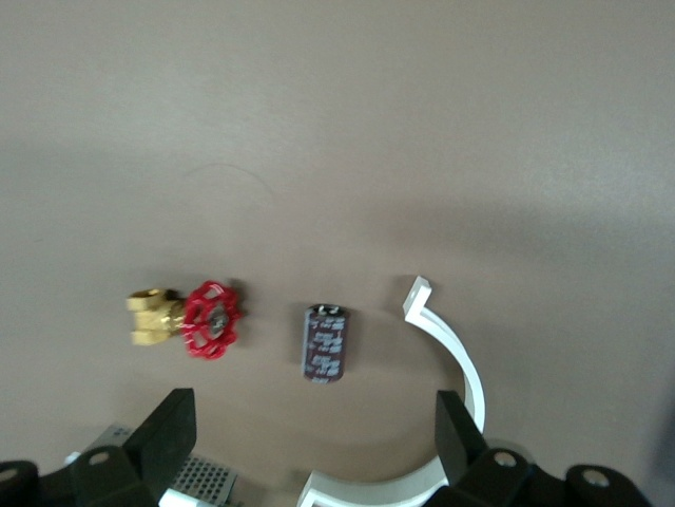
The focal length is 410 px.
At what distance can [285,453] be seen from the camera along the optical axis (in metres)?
0.318

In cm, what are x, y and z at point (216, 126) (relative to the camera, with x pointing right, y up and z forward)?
(-8.3, 8.8, 27.2)

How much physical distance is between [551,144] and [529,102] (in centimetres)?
3.0

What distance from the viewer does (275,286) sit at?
29.2 centimetres

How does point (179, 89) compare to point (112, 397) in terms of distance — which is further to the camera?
point (112, 397)

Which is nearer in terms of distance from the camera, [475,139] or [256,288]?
[475,139]

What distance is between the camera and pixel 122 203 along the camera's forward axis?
0.286 meters

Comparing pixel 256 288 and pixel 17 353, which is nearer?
pixel 256 288

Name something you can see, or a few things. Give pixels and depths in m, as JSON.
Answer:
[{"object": "red wheel", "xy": [201, 319], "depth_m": 0.256}, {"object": "electrolytic capacitor", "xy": [328, 344], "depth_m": 0.269}, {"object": "white curved strip", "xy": [456, 354], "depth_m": 0.266}]

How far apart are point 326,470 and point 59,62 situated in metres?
0.347

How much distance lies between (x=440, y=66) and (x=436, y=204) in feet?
0.285

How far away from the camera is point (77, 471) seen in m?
0.099

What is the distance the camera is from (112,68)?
0.879 ft

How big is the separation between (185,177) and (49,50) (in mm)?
119

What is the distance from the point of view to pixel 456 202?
0.273 metres

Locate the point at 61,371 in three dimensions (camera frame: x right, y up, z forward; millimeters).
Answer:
(-217, -88, 315)

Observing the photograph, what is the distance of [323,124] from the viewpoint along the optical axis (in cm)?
26.8

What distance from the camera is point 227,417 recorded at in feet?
1.033
